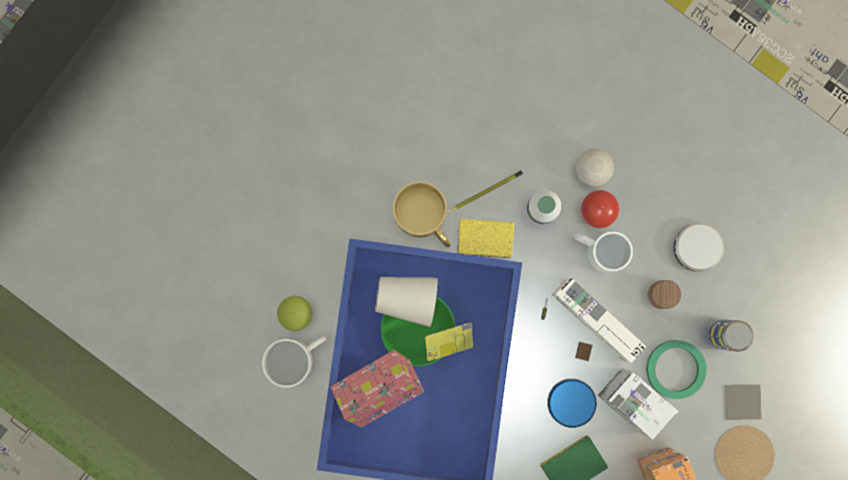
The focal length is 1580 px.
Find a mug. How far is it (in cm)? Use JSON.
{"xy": [607, 251], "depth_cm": 279.0}
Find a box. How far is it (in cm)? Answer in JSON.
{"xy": [637, 403], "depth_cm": 261.7}
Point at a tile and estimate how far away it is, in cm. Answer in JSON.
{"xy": [743, 402], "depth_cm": 277.7}
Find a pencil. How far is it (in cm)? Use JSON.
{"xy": [487, 190], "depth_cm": 279.1}
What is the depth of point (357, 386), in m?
2.69
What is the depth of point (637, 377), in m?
2.62
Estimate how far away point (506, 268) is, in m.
2.75
